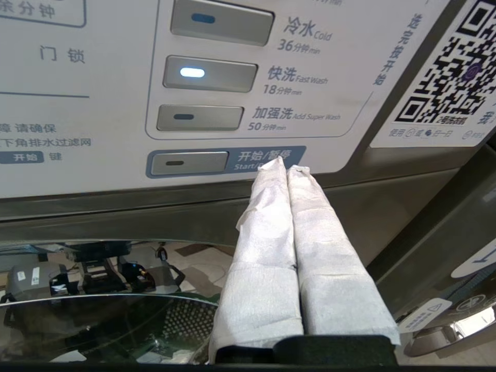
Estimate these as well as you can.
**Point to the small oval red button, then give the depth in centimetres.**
Not in frame.

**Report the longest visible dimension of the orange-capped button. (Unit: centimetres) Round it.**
No orange-capped button in this image.

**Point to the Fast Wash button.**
(x=209, y=74)

